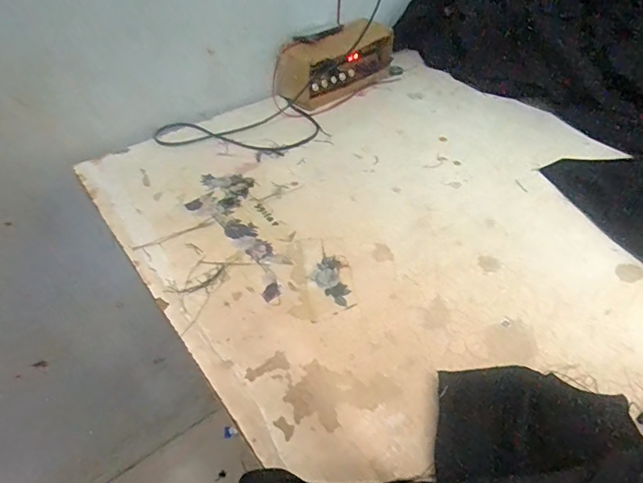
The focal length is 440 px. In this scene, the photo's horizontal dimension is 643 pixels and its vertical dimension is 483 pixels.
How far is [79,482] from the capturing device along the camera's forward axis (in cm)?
94.9

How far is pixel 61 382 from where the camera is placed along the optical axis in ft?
2.527

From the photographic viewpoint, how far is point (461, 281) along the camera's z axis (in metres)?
0.433

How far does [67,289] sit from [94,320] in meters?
0.082

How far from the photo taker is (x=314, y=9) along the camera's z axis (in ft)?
2.200

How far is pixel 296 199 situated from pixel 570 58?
0.464 meters

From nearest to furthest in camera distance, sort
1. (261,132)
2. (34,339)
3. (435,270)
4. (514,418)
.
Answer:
(514,418) → (435,270) → (261,132) → (34,339)

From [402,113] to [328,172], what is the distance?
0.609 feet

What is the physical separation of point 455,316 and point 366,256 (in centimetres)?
10.5

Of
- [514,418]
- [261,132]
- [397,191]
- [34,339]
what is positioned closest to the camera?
[514,418]

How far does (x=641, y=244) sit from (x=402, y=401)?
1.011 ft

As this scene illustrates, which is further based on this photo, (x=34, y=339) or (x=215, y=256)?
(x=34, y=339)

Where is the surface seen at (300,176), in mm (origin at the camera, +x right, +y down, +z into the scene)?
(-26, -82, 557)

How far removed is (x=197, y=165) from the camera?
57.9cm

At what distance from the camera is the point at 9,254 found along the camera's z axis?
2.022 ft

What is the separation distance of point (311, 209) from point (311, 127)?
0.180 m

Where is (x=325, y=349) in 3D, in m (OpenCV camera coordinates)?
(0.004, 0.093, 0.383)

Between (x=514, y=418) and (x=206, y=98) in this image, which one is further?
(x=206, y=98)

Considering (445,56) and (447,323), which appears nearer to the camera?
(447,323)

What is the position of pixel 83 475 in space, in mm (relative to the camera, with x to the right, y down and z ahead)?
(-510, 501, 948)

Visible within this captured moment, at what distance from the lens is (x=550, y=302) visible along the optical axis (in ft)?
1.342

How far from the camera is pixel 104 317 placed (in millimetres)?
764

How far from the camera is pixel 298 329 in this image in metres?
0.400
